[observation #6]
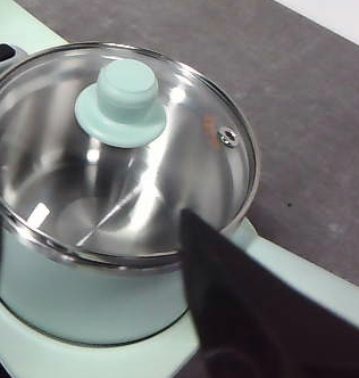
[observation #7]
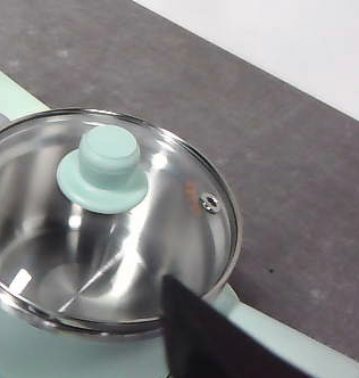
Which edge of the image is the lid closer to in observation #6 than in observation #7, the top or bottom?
top
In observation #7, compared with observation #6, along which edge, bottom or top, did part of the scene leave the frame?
bottom
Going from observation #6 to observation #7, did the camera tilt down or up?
up
